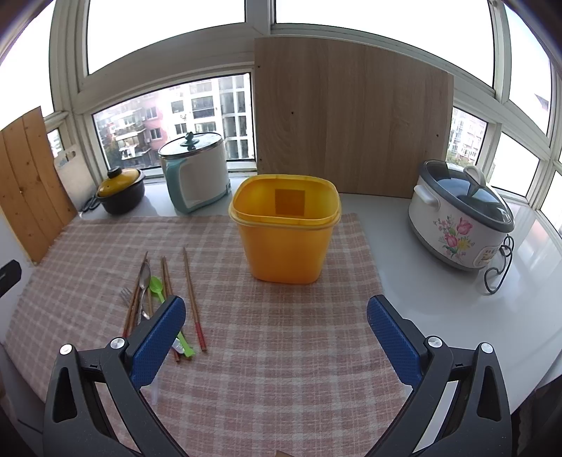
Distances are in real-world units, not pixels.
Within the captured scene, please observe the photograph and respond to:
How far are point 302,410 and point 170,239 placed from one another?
1.326 feet

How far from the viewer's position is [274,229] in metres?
0.26

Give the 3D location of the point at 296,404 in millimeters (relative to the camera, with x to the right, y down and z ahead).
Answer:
(24, 211, 205)

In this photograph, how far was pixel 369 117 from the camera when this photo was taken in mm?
444

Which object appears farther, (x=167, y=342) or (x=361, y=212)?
(x=361, y=212)

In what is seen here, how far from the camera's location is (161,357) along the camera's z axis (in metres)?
0.08

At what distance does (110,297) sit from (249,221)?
0.32 m

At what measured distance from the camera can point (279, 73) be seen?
0.40 m

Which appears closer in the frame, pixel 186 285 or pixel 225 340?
pixel 225 340

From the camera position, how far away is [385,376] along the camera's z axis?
219 millimetres

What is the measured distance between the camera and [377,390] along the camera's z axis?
0.675 feet

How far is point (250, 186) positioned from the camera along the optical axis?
1.082 feet

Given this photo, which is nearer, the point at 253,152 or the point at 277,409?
the point at 277,409

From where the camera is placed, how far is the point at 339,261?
383mm

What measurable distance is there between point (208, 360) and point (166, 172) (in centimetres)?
37.4

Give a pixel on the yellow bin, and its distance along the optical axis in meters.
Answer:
(286,234), 0.262 meters

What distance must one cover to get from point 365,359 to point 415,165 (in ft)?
1.70

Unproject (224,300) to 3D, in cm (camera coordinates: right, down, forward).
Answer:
(-8.3, 10.6, 32.5)
